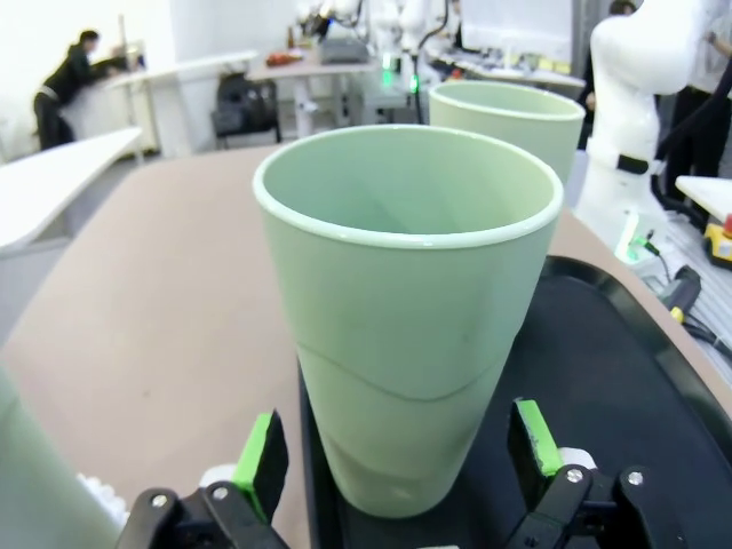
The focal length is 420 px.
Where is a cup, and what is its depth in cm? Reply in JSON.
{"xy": [423, 275], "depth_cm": 8.1}
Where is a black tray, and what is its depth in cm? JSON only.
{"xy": [621, 397], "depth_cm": 23.0}
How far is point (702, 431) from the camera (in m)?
0.196
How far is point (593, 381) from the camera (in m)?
0.244
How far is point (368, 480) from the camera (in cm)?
15.5
